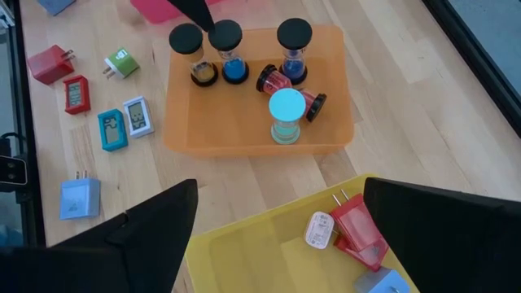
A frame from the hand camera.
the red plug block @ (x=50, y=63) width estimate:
4.9 cm
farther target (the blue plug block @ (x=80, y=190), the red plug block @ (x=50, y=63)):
The red plug block
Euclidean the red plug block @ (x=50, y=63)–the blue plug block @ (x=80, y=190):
23.9 cm
